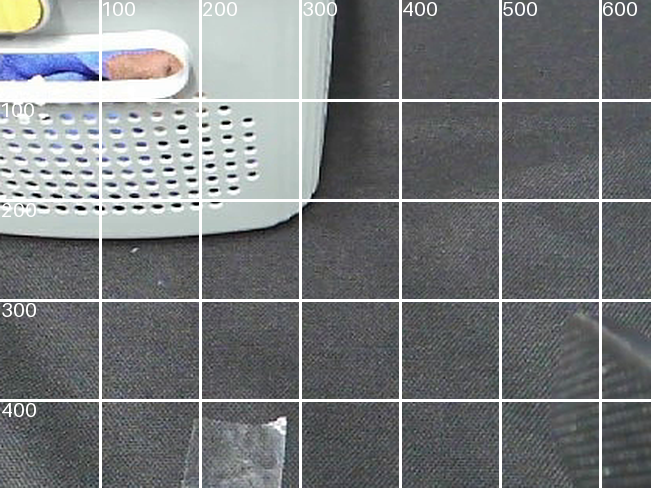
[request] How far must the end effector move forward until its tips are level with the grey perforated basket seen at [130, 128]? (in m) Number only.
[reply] 0.239
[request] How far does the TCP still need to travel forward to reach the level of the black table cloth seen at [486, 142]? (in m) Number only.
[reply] 0.335
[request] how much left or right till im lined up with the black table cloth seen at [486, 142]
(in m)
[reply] right by 0.148
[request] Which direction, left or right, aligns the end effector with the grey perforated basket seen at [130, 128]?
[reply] left
